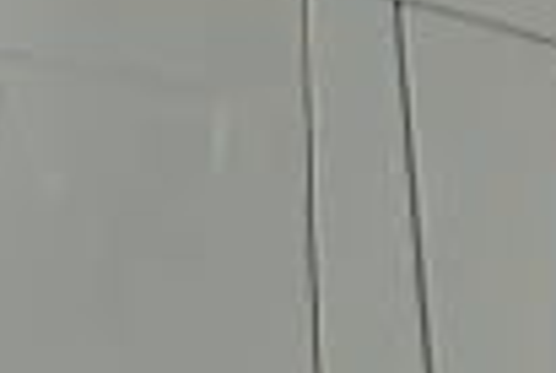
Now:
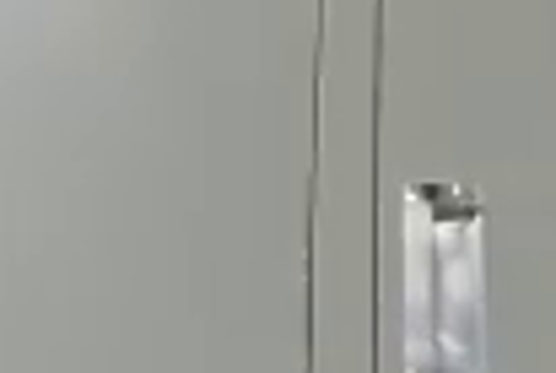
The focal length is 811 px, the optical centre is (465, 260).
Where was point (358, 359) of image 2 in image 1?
out of view
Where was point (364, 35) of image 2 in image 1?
[386, 171]
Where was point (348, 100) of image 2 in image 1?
[370, 300]
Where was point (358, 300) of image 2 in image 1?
out of view
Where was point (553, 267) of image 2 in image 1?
out of view
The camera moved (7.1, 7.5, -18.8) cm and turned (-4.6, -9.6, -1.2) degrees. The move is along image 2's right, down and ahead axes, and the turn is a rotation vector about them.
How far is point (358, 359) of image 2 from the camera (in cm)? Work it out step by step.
In image 1: out of view, so can't triangulate
Depth ≈ 37.3 cm
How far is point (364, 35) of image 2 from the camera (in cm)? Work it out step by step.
In image 1: (386, 171)
Lens distortion: small
Without the rotation = (386, 171) rotated by (4.6, 9.6, 1.2) degrees = (525, 104)
Disparity in x = 525 − 364 = 161 px
Pixels from centre = 525 − 465 = 60 px
Depth = (focal length × move right − pixels from centre × move ahead) ÷ disparity = (811 × 7.1 − 60 × (-18.8)) ÷ 161 = (5758.1 − (-1128)) ÷ 161 = 6886.1 ÷ 161 = 42.8 cm
